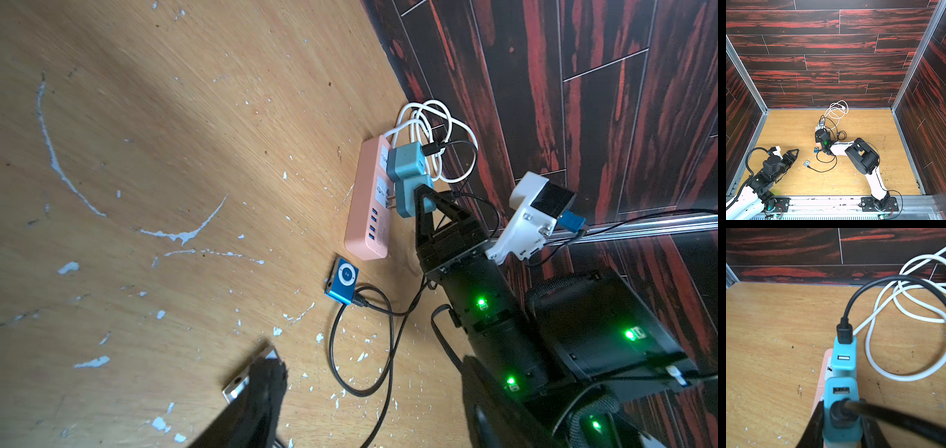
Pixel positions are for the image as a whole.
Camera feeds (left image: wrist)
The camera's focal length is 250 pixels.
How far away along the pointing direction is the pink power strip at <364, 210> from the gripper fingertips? 218mm
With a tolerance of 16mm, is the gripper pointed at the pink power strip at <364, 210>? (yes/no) no
